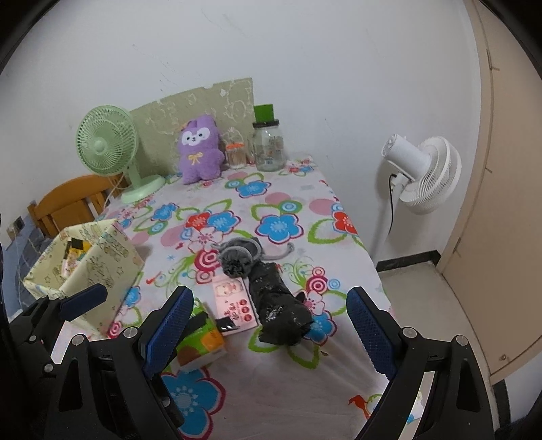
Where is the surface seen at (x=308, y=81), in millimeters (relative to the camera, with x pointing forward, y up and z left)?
(527, 476, -122)

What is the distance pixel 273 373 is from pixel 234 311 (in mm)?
82

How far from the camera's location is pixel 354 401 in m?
0.130

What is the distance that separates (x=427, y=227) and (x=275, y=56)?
108.8cm

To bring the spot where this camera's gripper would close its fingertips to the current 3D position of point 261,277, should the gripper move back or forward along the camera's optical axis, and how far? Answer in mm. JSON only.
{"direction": "forward", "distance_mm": 105}

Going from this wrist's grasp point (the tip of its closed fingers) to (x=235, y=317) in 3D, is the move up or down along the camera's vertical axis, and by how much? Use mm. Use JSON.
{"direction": "down", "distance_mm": 57}

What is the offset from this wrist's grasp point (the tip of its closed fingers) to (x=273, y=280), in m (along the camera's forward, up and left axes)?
(0.099, -0.017, -0.003)

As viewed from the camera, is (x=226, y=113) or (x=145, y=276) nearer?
(x=145, y=276)

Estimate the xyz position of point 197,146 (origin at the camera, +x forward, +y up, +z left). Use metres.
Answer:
(0.536, 0.244, 0.204)

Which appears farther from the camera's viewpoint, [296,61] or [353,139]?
[353,139]

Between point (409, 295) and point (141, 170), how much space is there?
1.437m

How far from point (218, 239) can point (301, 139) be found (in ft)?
1.587

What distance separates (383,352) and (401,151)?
62.9 centimetres

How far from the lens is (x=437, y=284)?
940mm

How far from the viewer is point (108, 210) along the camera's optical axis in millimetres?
537

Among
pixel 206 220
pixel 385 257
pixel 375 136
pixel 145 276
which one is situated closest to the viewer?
pixel 145 276

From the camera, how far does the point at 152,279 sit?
28.4cm

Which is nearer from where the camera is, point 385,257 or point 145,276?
point 145,276

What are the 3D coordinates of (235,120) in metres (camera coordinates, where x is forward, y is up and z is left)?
(0.601, 0.362, 0.111)

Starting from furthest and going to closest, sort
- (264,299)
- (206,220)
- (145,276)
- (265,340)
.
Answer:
(206,220) → (145,276) → (264,299) → (265,340)

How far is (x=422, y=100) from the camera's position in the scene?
0.522m

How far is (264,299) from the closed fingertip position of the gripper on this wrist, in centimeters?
8.8

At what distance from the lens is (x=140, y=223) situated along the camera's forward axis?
1.415ft

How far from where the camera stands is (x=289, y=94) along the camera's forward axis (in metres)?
0.555

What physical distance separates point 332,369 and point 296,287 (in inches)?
4.39

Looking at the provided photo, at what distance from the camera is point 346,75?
506 mm

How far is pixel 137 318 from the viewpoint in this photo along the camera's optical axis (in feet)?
0.739
